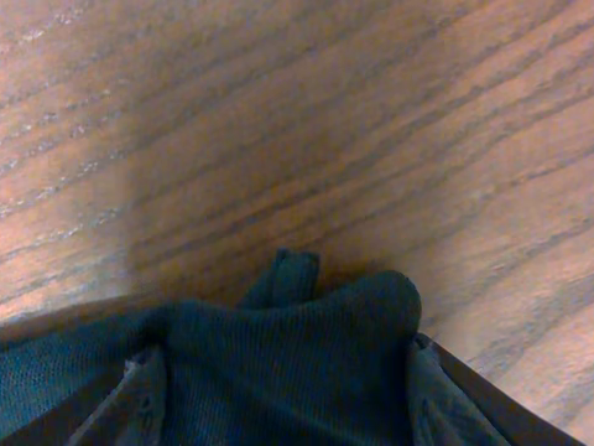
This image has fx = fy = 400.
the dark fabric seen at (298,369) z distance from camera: 3.6 inches
